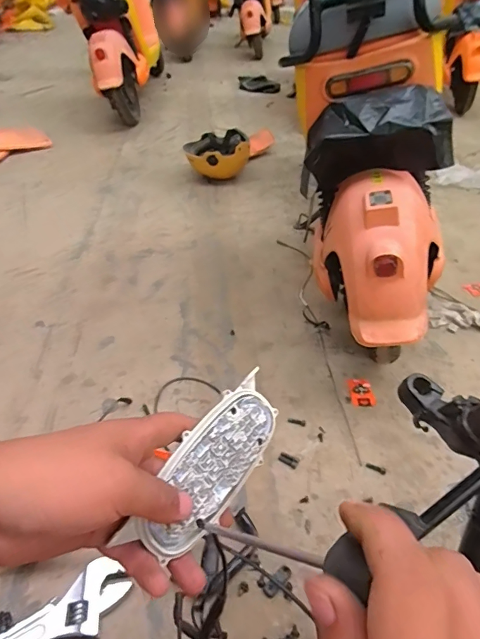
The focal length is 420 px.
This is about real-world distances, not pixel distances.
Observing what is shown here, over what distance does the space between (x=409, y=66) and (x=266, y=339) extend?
2.061 feet

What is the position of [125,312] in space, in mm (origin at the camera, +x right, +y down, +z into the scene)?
(-297, -19, 1099)

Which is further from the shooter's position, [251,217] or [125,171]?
[125,171]

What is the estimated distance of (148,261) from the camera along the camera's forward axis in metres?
1.304

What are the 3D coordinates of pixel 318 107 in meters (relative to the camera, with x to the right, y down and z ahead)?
(0.157, -0.426, 0.853)

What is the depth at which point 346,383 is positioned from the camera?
3.154 feet

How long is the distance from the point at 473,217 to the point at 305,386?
45.86 inches

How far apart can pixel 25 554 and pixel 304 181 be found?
2.883 ft

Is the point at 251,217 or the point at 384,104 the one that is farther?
the point at 251,217

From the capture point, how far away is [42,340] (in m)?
1.031

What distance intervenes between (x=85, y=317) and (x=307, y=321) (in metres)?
0.573

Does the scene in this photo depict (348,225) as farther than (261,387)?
No

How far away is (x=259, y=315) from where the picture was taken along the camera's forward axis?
3.684 ft

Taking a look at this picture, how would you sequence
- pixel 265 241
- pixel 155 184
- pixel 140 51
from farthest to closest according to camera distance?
pixel 140 51
pixel 155 184
pixel 265 241

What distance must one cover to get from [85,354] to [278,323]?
1.576 feet

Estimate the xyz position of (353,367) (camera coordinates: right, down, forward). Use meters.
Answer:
(0.268, 0.113, 1.001)

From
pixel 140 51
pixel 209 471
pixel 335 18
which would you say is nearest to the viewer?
pixel 209 471

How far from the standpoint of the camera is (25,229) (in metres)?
1.383

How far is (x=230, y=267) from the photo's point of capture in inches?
50.73

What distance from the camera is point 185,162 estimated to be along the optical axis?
1.828 meters

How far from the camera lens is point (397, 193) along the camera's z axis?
0.753 metres

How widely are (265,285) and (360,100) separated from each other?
556 millimetres

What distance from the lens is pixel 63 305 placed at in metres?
1.118
